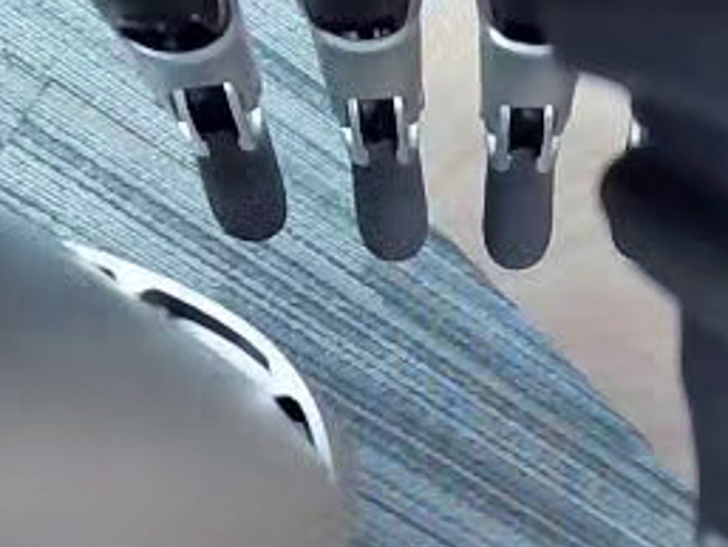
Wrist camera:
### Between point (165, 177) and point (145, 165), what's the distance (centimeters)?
1.4cm

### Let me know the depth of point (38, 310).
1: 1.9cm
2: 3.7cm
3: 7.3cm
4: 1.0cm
3

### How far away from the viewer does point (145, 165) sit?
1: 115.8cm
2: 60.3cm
2

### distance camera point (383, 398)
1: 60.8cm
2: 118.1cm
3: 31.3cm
1

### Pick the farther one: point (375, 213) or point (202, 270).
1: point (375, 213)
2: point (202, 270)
2

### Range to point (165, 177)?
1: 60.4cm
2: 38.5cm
1

